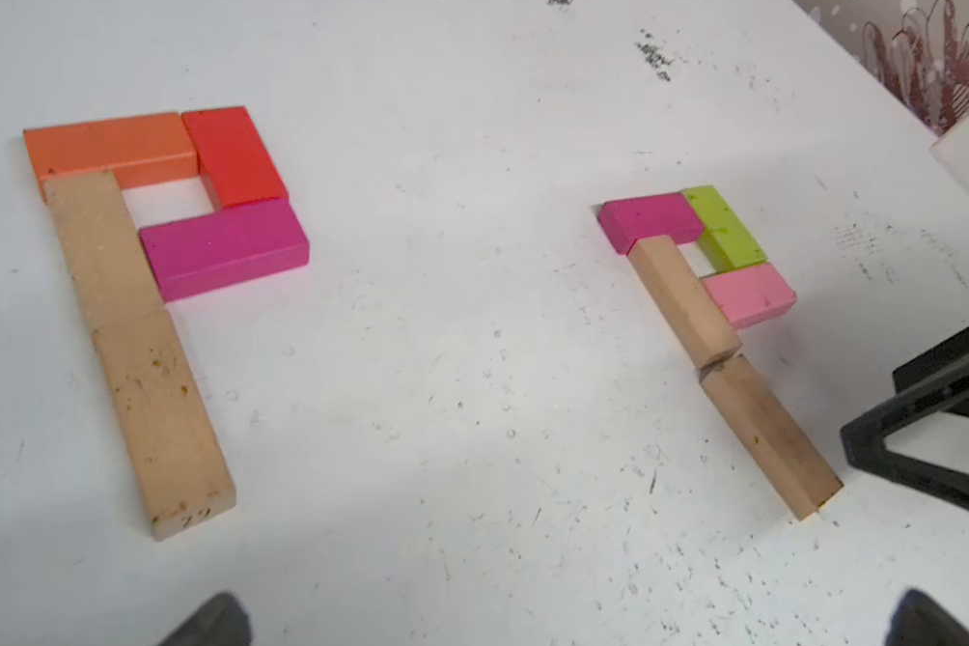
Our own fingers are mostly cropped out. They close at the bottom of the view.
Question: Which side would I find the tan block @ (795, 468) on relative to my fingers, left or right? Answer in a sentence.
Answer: To center on the tan block @ (795, 468), the arm must translate right.

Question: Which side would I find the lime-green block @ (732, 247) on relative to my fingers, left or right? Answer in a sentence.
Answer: To center on the lime-green block @ (732, 247), the arm must translate right.

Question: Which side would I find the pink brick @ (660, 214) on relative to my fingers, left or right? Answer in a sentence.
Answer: To center on the pink brick @ (660, 214), the arm must translate right.

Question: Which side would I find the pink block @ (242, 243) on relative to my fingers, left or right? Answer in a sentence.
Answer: To center on the pink block @ (242, 243), the arm must translate left.

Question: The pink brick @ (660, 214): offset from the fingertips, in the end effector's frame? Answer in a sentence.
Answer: Using the gripper's own axes, the move from the fingertips to the pink brick @ (660, 214) is 5.9 cm right, 6.9 cm down and 29.6 cm forward.

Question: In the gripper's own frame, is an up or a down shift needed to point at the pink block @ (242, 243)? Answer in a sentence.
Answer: To aim directly at the pink block @ (242, 243), the end effector must shift, in its own frame, down.

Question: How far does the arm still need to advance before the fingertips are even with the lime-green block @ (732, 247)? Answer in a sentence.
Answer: Measured along the approach axis, the fingertips are short of the lime-green block @ (732, 247) by 29.2 cm.

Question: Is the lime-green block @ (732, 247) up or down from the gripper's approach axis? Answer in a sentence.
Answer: To aim directly at the lime-green block @ (732, 247), the end effector must shift, in its own frame, down.

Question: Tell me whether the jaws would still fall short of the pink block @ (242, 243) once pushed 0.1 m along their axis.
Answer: yes

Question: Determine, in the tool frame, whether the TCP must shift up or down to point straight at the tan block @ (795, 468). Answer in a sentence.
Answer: In the gripper's frame, the vertical direction toward the tan block @ (795, 468) is down.

